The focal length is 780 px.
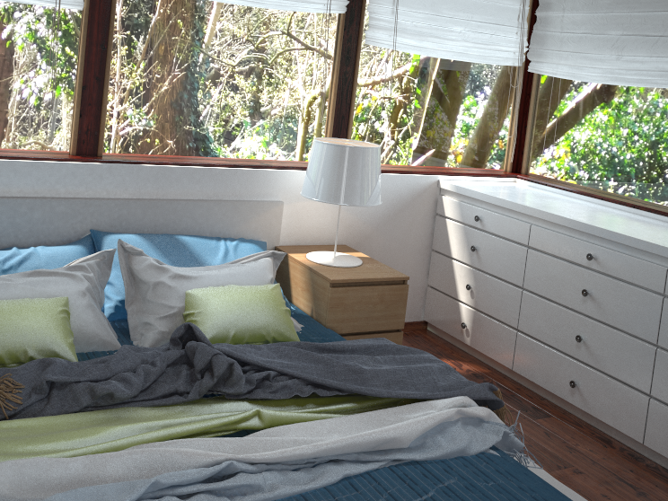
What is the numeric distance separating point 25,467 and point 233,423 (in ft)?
2.08

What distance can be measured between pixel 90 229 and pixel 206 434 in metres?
1.49

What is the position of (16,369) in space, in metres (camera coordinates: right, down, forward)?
(-1.01, 0.37, 2.56)

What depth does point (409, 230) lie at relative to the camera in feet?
14.8

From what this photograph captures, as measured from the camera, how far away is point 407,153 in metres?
4.55

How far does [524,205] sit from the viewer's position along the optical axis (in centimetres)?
395

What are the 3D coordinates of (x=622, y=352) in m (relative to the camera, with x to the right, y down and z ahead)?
(1.23, 0.42, 3.49)

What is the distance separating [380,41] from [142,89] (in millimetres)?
1352

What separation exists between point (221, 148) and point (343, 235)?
32.8 inches

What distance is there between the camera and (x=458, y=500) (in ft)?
7.66

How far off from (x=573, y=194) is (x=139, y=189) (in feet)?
7.82

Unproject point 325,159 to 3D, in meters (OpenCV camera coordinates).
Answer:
(-0.04, -0.43, 3.68)

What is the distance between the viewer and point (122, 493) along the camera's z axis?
81.2 inches

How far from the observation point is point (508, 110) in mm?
4850

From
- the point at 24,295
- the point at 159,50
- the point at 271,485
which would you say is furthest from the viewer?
the point at 159,50

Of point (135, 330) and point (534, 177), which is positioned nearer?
point (135, 330)

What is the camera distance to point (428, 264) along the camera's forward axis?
465 cm

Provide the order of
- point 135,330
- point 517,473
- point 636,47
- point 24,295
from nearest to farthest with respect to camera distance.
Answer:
point 517,473 < point 24,295 < point 135,330 < point 636,47

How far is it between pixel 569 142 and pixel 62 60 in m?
2.88

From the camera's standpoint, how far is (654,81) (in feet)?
13.0

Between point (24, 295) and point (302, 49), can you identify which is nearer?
point (24, 295)

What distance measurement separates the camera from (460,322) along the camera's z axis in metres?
4.42

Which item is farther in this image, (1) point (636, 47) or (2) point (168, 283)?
(1) point (636, 47)
